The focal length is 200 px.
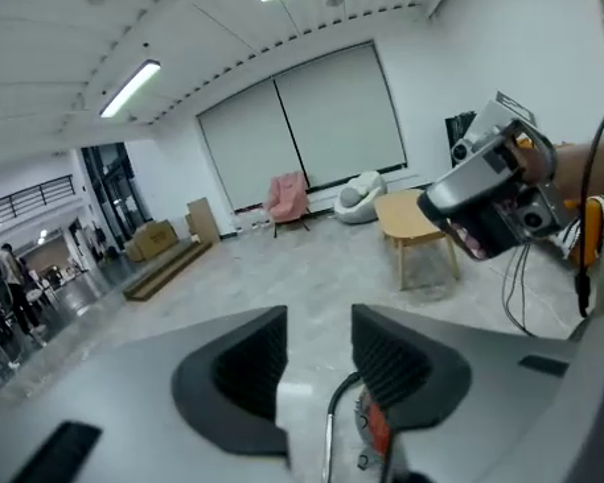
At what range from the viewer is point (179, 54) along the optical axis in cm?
162.0

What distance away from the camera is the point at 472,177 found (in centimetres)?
11.0

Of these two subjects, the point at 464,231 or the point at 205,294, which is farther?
the point at 205,294

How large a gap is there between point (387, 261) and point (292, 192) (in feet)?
6.179

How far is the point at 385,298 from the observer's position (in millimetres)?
1344

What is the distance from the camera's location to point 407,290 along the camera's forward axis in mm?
1312

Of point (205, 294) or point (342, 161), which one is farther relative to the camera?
point (342, 161)

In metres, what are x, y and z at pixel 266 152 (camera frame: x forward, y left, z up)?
(3.268, 0.646, 1.556)

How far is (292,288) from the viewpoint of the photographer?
1.850 metres

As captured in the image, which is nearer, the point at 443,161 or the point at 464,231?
the point at 464,231

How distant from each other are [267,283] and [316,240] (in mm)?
877

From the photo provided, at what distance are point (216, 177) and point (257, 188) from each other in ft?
2.878

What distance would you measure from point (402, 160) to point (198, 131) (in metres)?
3.758

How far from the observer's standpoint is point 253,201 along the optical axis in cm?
375.6

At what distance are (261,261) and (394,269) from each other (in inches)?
64.35

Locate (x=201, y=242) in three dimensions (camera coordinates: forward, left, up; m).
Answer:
(4.092, 2.148, -0.053)

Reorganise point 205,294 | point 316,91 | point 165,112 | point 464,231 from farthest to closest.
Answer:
point 165,112, point 316,91, point 205,294, point 464,231

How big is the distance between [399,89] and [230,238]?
404.6 cm

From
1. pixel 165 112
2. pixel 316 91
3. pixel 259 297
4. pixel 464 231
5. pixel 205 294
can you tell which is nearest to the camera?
pixel 464 231

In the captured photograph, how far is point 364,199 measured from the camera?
250.6 centimetres

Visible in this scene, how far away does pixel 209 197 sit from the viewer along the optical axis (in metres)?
3.797

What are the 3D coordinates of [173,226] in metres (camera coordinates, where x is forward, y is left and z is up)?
(4.192, 2.939, 0.278)

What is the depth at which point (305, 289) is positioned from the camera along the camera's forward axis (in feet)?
5.786
